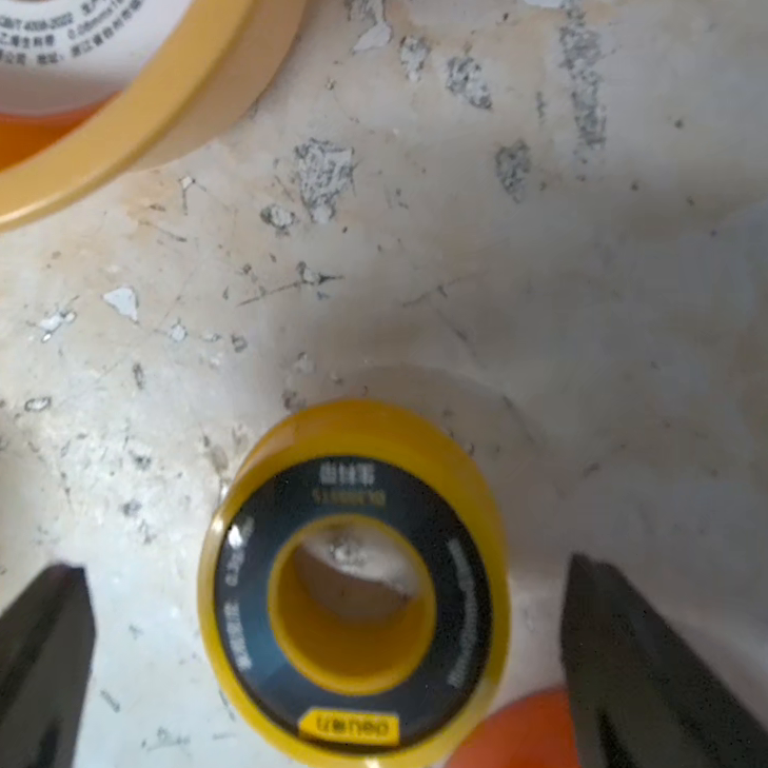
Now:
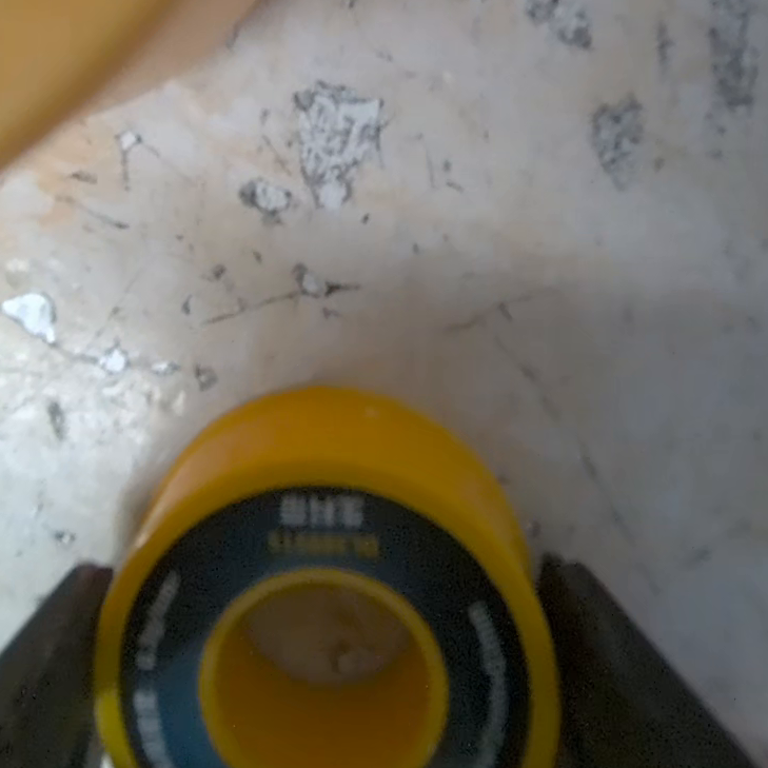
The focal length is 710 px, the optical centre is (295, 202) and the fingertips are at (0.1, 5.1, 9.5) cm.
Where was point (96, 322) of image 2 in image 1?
[165, 306]
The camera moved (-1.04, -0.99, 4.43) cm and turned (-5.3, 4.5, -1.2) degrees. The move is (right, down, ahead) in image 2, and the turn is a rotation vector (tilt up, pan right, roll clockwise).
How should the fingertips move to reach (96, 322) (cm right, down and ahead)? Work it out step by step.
Same point in image 1: (165, 306)
Lens distortion: small
Without the rotation = (165, 306) rotated by (5.3, -4.5, 1.2) degrees = (106, 237)
Parallax in y = 237 - 322 = -85 px
Pixels from centre = 237 - 202 = 35 px
Depth = (focal length · move down - pixels from centre · move ahead) / parallax = (710 · (-0.99) - 35 · 4.43) / (-85) = (-702.9 - 155.05) / (-85) = -857.95 / (-85) = 10.1 cm
Right of the camera = (x - centre x) · depth / focal length = (96 - 295) · 10.1 / 710 = -2.8 cm
Down from the camera = (y - centre y) · depth / focal length = (322 - 202) · 10.1 / 710 = 1.7 cm
Offset = (right, down, depth) - fingertips = (-2.8, 1.7, 10.1) - (0.1, 5.1, 9.5) = (-2.9, -3.4, 0.6) cm
Between the fingers? no
